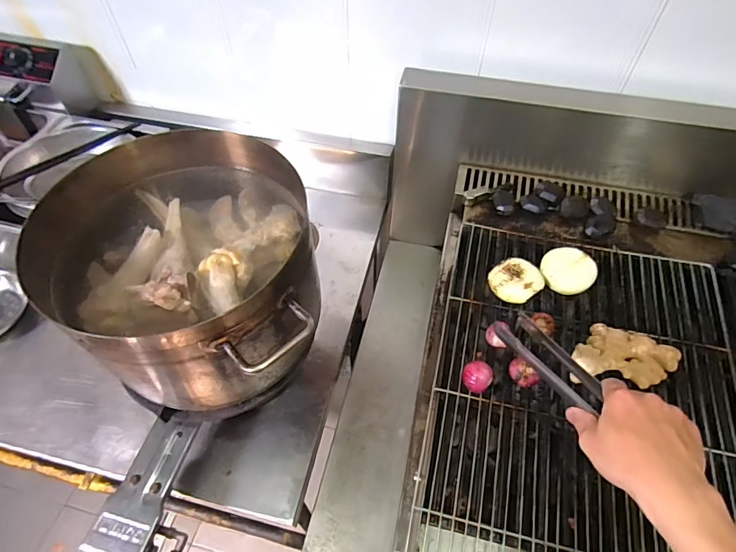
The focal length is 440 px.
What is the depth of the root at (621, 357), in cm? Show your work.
Opposite edges: (578, 343), (675, 370)
Physical span: about 13.8 cm
Apparent span = sqrt((675 - 578)^2 + (370 - 343)^2) = 101 px
Depth = focal length * physical span / apparent span = 440 * 13.8 / 101 = 60.1 cm
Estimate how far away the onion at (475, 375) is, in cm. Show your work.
Opposite edges: (477, 360), (477, 394)
Physical span: about 4.5 cm
Apparent span = 394 - 360 = 34 px
Depth = focal length * physical span / apparent span = 440 * 4.5 / 34 = 58.2 cm
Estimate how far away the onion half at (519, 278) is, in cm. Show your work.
Opposite edges: (496, 296), (535, 266)
Physical span: about 7.4 cm
Apparent span = sqrt((535 - 496)^2 + (296 - 266)^2) = 49 px
Depth = focal length * physical span / apparent span = 440 * 7.4 / 49 = 66.4 cm
